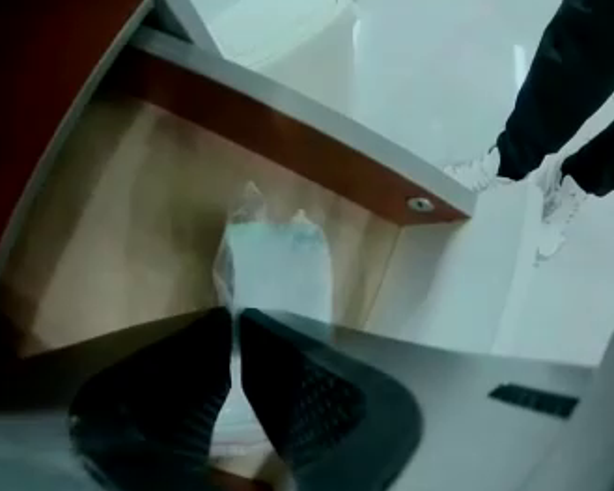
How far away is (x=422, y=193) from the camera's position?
123 mm

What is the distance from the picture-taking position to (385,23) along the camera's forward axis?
2.468 ft

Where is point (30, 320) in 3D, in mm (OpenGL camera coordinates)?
(-141, -52, -109)

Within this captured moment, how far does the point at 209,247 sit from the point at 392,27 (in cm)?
97.5

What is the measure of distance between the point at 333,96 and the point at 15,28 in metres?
0.570

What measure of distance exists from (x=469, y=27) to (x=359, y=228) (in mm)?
977

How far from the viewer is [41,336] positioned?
0.112 metres

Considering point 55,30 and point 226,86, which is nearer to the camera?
point 55,30

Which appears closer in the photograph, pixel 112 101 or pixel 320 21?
pixel 112 101

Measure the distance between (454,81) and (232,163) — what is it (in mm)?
804

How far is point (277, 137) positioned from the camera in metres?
0.121

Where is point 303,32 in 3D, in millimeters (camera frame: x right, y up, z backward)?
(11, 323, -359)

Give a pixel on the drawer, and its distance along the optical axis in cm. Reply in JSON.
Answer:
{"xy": [84, 245], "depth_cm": 11.8}

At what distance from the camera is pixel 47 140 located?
0.053 metres

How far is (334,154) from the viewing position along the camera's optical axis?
11.8 cm

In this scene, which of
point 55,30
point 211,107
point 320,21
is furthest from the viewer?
point 320,21

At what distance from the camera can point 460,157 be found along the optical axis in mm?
644

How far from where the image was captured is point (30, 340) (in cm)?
11.0
